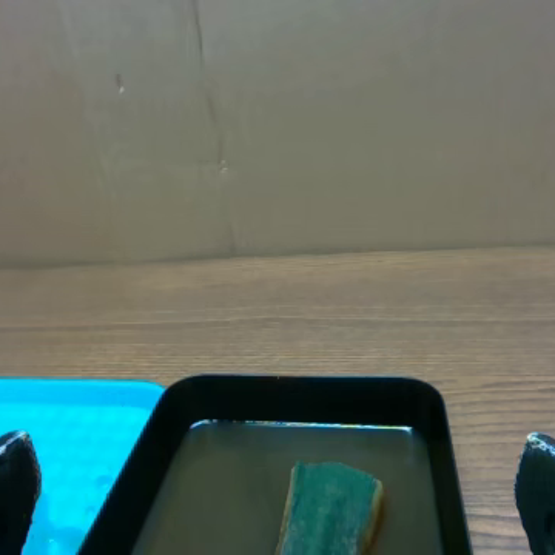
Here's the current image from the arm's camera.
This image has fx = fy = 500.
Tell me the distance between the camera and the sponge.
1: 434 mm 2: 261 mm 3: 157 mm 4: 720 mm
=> 2
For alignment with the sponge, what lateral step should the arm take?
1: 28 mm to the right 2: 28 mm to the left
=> 1
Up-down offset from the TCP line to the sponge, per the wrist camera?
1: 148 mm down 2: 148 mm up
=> 1
